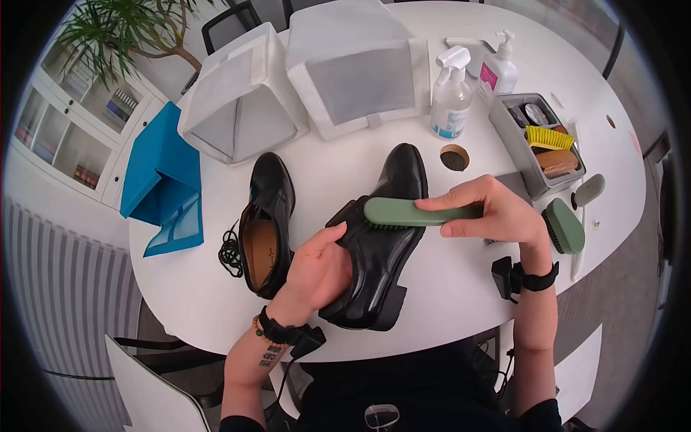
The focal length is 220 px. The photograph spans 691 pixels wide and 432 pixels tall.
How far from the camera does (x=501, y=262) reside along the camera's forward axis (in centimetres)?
23.2

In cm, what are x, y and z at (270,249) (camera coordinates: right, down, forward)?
(-12.3, 6.9, 37.4)

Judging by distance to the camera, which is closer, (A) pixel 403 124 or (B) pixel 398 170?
(B) pixel 398 170

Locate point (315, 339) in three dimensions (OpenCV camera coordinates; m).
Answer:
(-0.036, 0.187, 0.280)

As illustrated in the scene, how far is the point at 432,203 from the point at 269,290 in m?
0.255

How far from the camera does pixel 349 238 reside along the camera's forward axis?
273 millimetres

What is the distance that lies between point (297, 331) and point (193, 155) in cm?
54.7

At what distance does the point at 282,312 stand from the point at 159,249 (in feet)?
1.412

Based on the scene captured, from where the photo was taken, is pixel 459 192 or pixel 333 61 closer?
pixel 459 192

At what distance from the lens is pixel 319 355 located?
0.326 metres

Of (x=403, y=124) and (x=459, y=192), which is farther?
(x=403, y=124)

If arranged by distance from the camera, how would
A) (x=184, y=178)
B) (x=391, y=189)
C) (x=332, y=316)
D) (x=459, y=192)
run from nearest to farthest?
(x=459, y=192)
(x=332, y=316)
(x=391, y=189)
(x=184, y=178)

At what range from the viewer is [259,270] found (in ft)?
1.157

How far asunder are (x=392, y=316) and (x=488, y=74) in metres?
0.492

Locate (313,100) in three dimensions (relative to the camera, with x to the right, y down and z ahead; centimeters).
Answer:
(-4.5, -18.6, 34.2)

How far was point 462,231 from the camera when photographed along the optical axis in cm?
22.6

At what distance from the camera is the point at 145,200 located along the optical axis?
1.664ft

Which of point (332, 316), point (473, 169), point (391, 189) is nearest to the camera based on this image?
point (332, 316)

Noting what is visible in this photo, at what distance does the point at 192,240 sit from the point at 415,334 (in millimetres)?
530

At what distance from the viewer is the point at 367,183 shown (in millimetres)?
401

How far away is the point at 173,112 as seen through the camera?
0.465 meters

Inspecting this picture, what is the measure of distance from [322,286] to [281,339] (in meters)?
0.119

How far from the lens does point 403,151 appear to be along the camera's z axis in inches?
13.01
